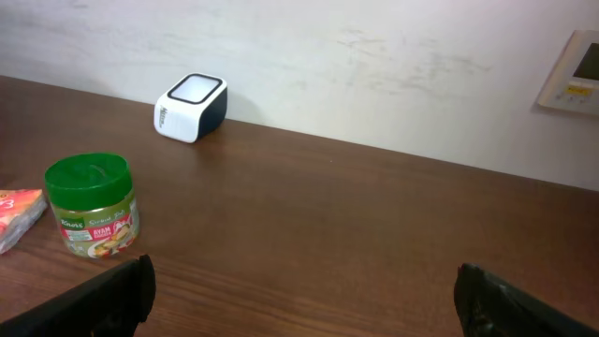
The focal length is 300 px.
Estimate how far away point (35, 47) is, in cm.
64.5
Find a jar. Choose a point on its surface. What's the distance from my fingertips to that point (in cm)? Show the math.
Where the fingertips would meet: pixel (296, 278), depth ≈ 9.5 cm
Jar: pixel (88, 178), depth ≈ 26.7 cm
Forward = object depth − fingertip depth = 26.7 − 9.5 = 17.2 cm
Right of the fingertips ≈ -18.4 cm
Down from the fingertips ≈ -2.5 cm
Total distance = √(forward² + right² + down²) = √(17.2² + (-18.4)² + (-2.5)²) = 25.3 cm
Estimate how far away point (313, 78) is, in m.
0.583
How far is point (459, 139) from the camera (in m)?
0.594
